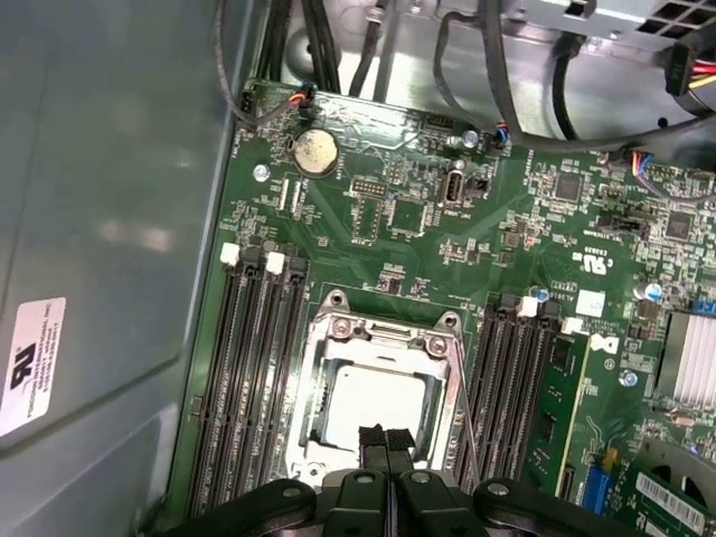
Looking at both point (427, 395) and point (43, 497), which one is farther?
point (427, 395)

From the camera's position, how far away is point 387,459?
0.13 meters

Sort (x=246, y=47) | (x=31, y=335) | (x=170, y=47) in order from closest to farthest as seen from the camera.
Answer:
1. (x=31, y=335)
2. (x=170, y=47)
3. (x=246, y=47)

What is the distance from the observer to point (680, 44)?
0.574ft

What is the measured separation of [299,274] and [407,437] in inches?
3.35

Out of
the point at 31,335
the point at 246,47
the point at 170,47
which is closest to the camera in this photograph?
the point at 31,335

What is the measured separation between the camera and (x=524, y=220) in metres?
0.21

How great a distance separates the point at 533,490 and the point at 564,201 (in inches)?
5.93

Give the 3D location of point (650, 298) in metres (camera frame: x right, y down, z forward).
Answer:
(0.138, 0.011, 0.207)

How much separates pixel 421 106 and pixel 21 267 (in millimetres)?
187

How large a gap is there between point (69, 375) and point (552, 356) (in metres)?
0.19

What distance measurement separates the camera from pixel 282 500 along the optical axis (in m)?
0.10

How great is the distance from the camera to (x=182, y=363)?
0.21m

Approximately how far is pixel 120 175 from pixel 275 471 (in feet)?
0.51

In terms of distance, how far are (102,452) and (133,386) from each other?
0.077 feet

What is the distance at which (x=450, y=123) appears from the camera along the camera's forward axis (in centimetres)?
20.7

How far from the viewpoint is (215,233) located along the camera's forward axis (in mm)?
211

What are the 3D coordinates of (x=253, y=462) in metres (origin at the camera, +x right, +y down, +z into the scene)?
(-0.050, 0.091, 0.212)

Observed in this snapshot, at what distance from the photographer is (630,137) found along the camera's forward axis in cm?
20.2

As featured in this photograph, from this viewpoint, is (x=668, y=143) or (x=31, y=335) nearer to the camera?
(x=31, y=335)

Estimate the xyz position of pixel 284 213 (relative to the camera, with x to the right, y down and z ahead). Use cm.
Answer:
(-3.5, -2.9, 21.0)

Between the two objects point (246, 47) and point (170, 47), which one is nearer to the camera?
point (170, 47)

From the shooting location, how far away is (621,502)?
0.640 feet
